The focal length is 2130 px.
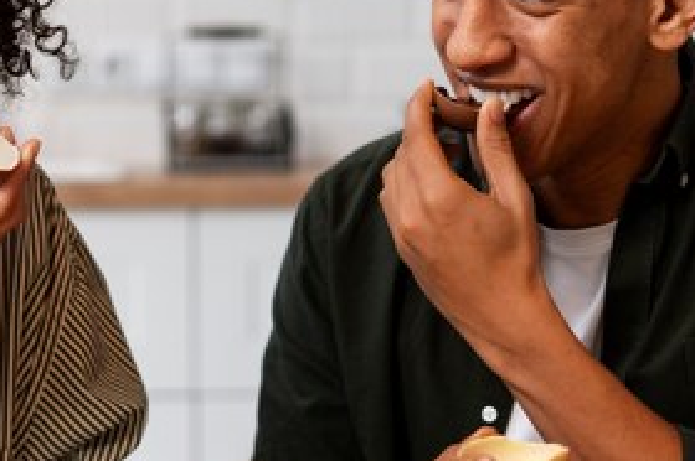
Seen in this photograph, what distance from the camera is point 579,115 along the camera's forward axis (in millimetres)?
1912

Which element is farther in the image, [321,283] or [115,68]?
[115,68]

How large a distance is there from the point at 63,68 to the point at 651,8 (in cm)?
61

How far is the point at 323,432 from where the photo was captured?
2.07m

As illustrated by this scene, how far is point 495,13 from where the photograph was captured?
187cm

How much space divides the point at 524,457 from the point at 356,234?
1.80 feet

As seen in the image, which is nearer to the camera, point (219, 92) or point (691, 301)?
point (691, 301)

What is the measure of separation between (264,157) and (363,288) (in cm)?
221

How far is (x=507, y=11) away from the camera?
1.87m

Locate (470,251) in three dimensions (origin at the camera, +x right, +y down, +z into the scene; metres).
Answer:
(0.10, 0.02, 1.79)

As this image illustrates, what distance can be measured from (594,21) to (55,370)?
57cm

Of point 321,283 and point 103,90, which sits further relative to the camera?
point 103,90

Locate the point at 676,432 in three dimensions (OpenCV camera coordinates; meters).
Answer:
(0.26, 0.16, 1.73)

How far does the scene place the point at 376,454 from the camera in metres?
2.05

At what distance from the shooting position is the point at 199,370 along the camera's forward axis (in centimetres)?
393

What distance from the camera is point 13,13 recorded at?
193cm

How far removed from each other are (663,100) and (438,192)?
313mm

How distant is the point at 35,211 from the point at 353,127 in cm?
262

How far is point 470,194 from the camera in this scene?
1805mm

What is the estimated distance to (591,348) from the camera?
2.02 metres

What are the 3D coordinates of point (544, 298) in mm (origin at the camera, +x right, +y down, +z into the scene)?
(162, 56, 1773)
